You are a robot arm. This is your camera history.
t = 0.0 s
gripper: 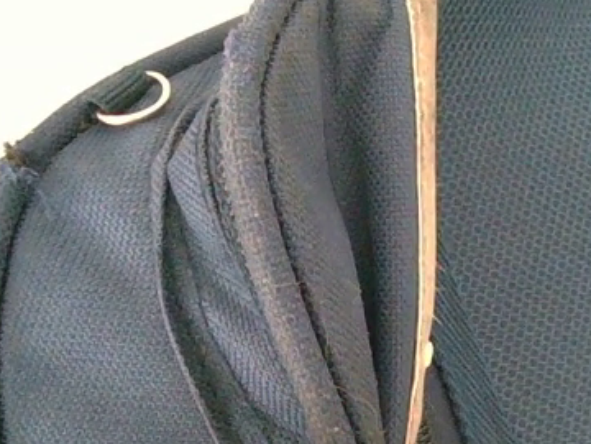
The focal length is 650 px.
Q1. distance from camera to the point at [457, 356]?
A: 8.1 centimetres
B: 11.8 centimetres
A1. B

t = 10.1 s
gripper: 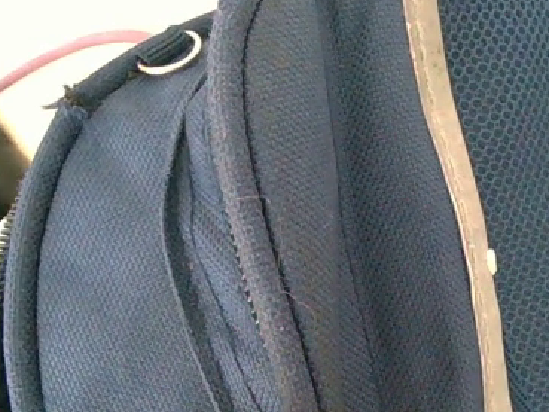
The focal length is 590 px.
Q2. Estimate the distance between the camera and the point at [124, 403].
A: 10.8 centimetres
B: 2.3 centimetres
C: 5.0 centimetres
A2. A

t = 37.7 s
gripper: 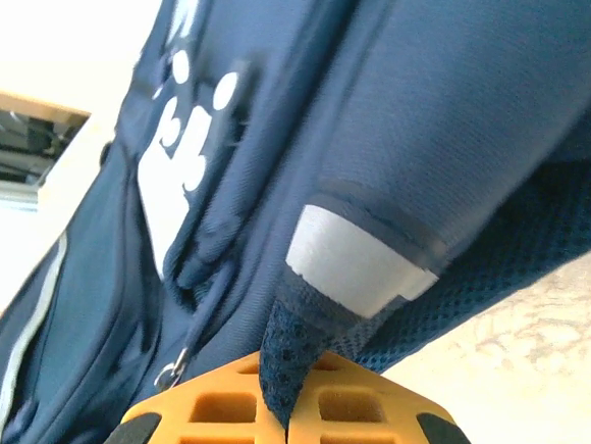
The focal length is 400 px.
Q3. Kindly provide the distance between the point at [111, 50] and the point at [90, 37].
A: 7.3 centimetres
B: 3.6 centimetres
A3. B

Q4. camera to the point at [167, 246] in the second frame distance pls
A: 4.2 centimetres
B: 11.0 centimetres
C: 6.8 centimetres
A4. B

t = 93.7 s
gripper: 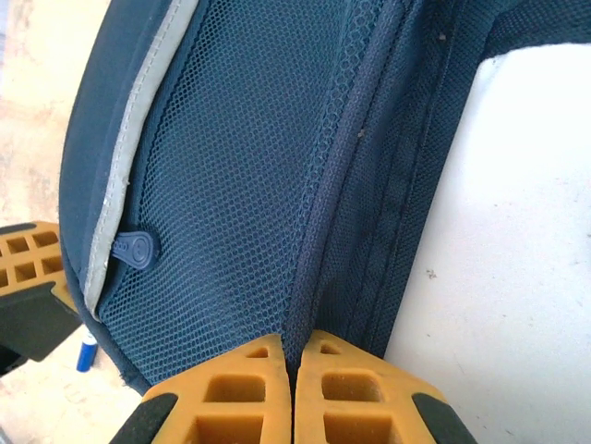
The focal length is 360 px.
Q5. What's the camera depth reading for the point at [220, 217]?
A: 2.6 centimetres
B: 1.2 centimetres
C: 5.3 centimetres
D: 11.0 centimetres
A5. D

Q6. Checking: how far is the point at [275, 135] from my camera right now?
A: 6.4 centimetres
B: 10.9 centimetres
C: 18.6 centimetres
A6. B

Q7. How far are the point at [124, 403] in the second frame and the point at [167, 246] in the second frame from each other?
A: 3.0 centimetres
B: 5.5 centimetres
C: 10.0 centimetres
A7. A

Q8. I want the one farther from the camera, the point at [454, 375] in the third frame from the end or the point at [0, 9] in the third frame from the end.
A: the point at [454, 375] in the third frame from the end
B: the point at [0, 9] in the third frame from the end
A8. B

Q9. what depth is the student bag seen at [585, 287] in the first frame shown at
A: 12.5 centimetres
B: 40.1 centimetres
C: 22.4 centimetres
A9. A

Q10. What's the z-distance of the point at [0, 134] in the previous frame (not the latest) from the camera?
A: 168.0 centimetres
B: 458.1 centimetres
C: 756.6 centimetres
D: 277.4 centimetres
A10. D

